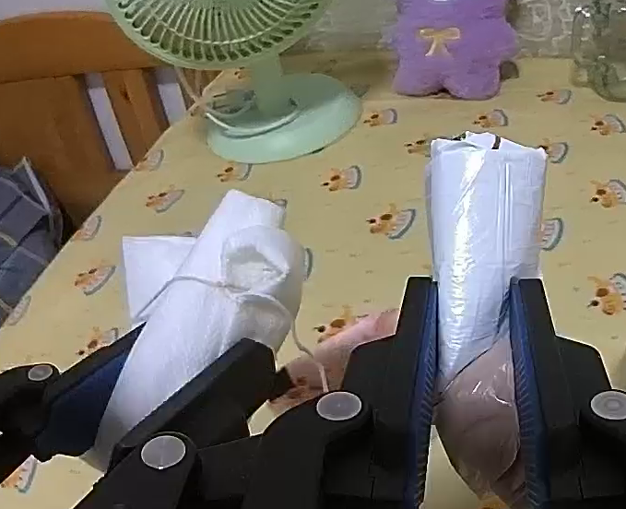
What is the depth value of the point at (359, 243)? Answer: Close to 43.8 cm.
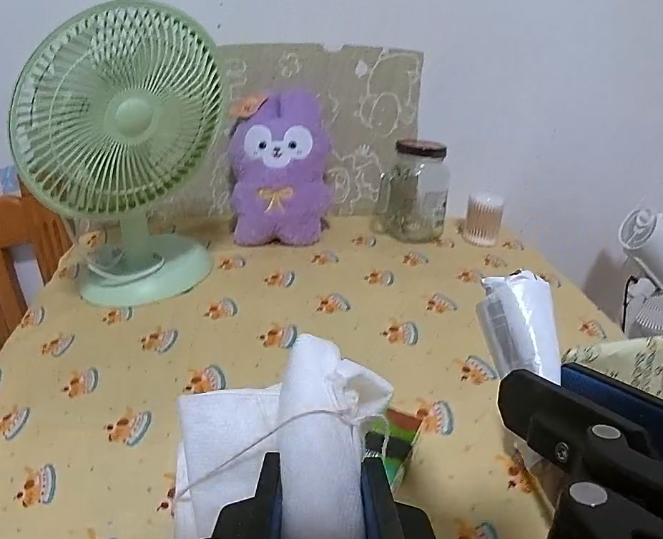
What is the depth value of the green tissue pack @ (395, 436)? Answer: Close to 26.8 cm.
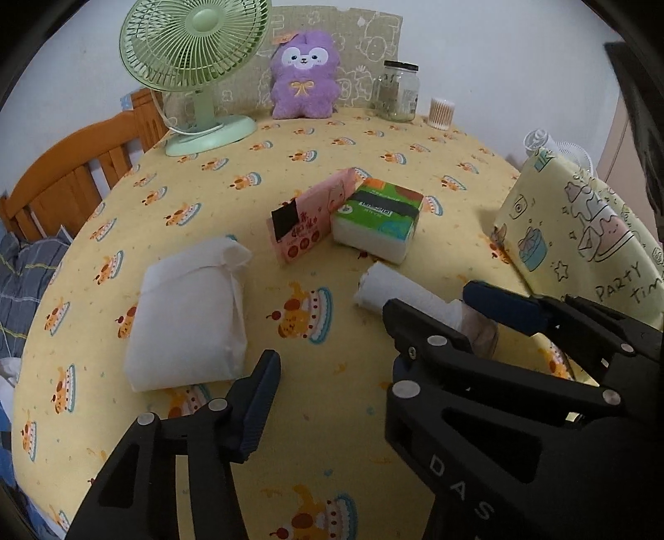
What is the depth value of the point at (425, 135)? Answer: Close to 39.1 cm.
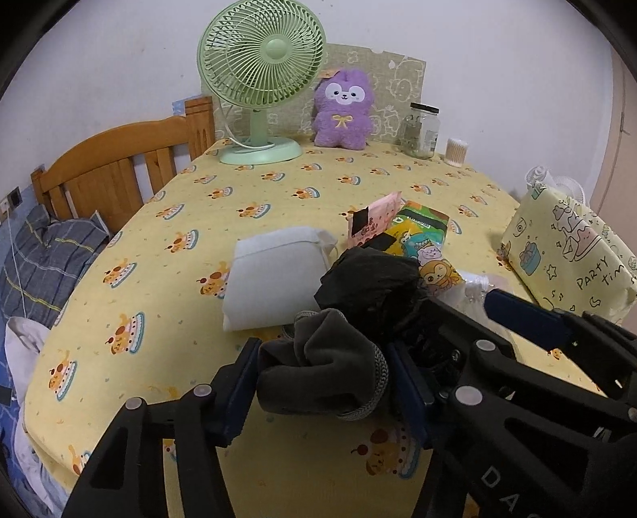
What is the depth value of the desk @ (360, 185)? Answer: Close to 35.0 cm.
